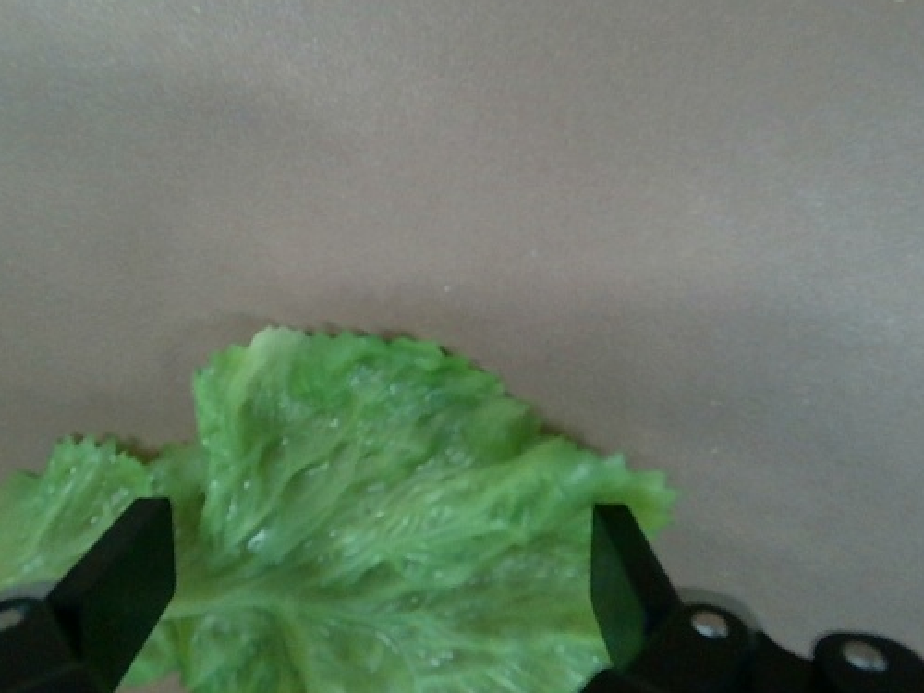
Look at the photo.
> Is the lettuce less than 3.9 centimetres away from the gripper tips or not?
yes
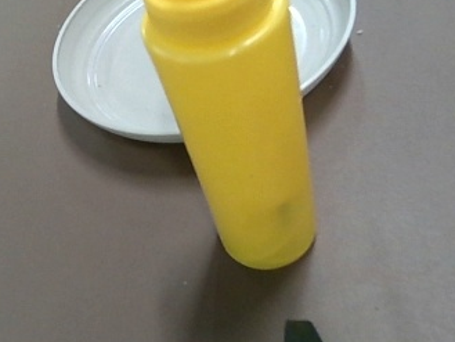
> Is the bottle less than 20 centimetres away from the gripper tips or not?
yes
